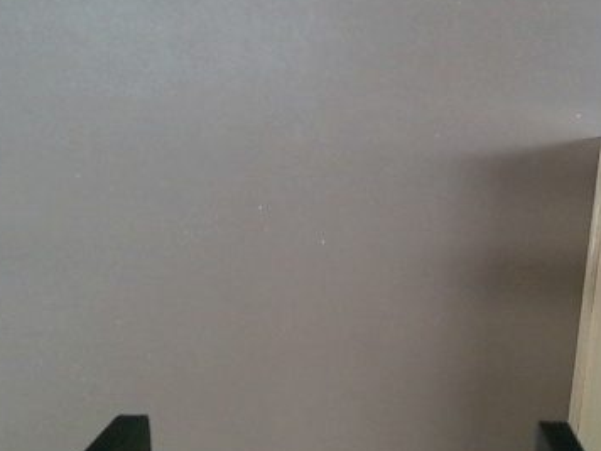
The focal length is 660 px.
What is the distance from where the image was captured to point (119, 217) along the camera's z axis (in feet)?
2.09

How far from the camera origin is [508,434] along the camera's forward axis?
0.63 m

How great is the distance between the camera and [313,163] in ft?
1.97

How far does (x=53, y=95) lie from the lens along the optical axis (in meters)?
0.62

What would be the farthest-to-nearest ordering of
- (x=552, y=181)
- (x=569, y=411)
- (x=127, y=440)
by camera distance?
(x=569, y=411) > (x=552, y=181) > (x=127, y=440)

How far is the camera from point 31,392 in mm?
686

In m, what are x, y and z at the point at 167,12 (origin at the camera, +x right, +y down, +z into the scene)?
(-0.115, -0.188, 0.591)

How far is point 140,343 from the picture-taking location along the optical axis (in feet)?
2.17

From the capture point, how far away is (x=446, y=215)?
0.59m

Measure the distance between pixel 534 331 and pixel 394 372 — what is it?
14.1 cm

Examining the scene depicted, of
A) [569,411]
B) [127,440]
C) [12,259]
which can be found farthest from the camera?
[12,259]

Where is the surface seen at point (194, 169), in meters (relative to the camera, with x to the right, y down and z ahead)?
(-0.095, -0.051, 0.618)

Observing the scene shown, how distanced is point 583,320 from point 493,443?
15.4 centimetres

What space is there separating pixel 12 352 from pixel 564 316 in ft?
1.76

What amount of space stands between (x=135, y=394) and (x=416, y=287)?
296 mm

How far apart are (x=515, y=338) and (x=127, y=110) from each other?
420 mm

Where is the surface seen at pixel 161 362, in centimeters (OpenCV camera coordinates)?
(-13.3, 13.3, 66.2)

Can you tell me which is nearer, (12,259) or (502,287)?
(502,287)

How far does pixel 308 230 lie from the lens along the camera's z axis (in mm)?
615

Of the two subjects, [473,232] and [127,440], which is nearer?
[127,440]

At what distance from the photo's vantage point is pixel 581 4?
0.54 m

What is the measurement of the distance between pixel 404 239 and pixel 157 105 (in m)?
0.26

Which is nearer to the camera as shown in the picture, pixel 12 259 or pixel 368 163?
pixel 368 163
